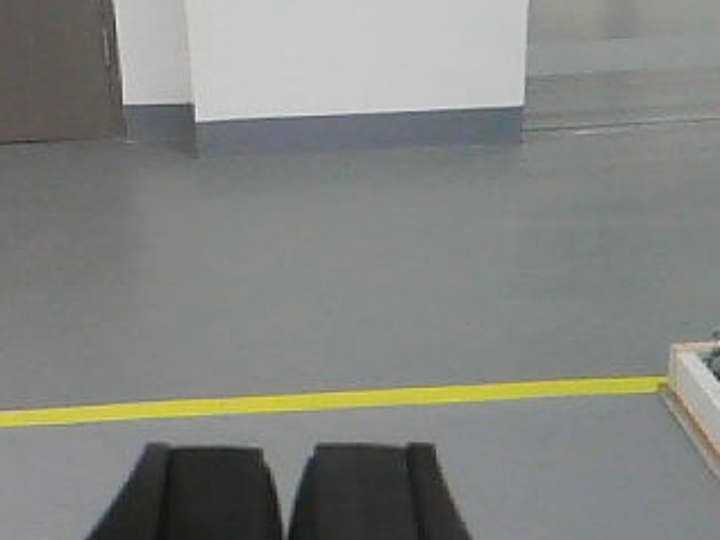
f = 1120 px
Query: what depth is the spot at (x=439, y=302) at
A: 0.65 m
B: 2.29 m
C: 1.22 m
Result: B
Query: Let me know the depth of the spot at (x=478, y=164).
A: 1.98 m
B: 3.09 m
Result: B
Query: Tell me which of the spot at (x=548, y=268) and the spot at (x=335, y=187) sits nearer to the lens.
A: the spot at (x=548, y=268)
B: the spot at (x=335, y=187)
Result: A
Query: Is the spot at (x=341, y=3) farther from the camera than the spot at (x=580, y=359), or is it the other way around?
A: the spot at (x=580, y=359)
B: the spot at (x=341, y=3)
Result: B
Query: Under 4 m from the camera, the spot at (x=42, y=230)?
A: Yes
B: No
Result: A
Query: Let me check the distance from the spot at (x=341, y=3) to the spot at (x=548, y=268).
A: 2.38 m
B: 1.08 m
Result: B
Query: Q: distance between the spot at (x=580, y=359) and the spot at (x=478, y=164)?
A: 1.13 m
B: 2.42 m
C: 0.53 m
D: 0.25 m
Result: A
